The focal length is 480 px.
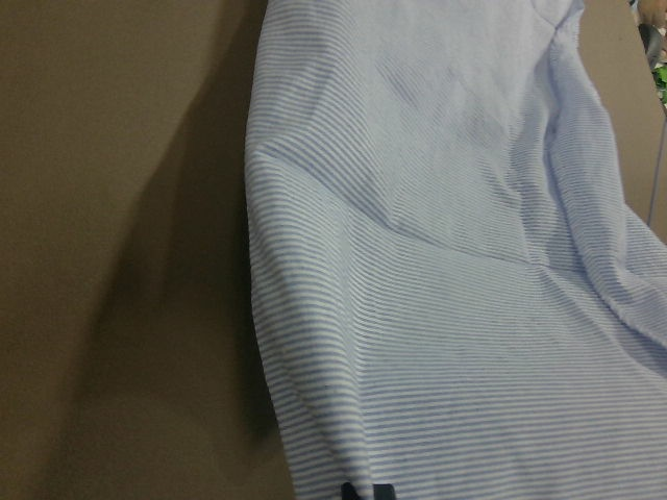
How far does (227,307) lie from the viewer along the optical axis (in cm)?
20.1

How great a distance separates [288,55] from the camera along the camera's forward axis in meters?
0.214

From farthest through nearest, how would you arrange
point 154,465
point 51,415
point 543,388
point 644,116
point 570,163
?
point 644,116 > point 570,163 > point 543,388 > point 154,465 > point 51,415

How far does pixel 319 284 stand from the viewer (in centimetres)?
16.8

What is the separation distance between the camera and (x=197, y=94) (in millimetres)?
195

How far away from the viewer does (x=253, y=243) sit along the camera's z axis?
0.178 meters

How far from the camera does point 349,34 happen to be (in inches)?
9.13

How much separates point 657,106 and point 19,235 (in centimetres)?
84.0

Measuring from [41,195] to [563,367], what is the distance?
0.815 ft

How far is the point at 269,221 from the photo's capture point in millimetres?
174

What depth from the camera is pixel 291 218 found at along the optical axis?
176 mm

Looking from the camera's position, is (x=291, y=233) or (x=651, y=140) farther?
(x=651, y=140)

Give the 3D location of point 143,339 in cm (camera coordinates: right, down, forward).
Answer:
(-6.9, 3.1, 17.6)

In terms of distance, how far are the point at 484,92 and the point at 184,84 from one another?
8.74 inches

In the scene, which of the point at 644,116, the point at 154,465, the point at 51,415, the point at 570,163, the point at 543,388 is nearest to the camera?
the point at 51,415

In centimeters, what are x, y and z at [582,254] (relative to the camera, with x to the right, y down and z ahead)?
(17.1, 0.1, 33.4)

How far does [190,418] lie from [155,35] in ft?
0.482

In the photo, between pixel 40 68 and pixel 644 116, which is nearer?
pixel 40 68

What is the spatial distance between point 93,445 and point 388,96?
20.6 centimetres

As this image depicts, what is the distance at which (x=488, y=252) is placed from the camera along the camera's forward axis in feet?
0.982

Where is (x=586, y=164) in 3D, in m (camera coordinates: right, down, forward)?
(0.181, -0.064, 0.347)

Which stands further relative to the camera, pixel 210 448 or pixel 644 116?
pixel 644 116

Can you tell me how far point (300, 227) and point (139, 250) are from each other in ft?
0.195
